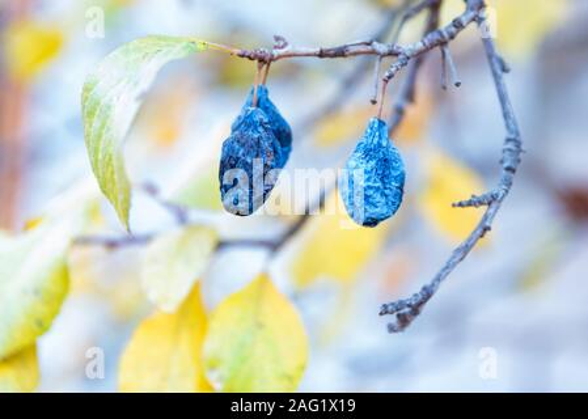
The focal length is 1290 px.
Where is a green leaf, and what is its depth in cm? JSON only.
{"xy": [123, 106], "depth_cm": 29.8}
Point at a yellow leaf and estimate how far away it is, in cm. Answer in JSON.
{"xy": [256, 342], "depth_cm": 36.9}
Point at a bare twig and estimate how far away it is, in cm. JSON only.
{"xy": [451, 66], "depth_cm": 29.7}
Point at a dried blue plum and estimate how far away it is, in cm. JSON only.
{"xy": [373, 177], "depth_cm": 29.2}
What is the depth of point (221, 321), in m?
0.372
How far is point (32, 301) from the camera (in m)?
0.365
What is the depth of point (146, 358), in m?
0.382
